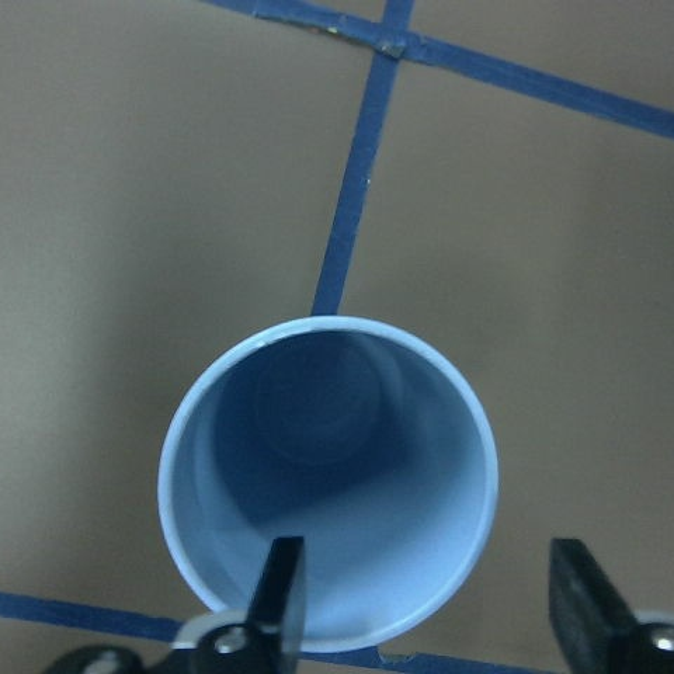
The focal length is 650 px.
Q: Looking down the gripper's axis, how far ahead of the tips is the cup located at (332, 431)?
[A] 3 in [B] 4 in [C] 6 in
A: [B] 4 in
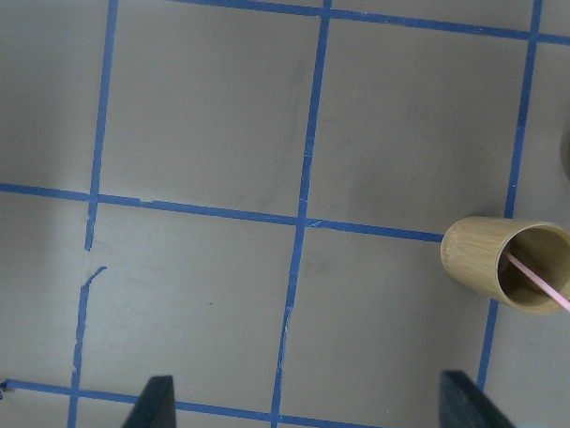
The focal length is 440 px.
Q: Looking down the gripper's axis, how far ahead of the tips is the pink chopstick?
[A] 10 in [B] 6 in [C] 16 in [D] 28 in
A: [A] 10 in
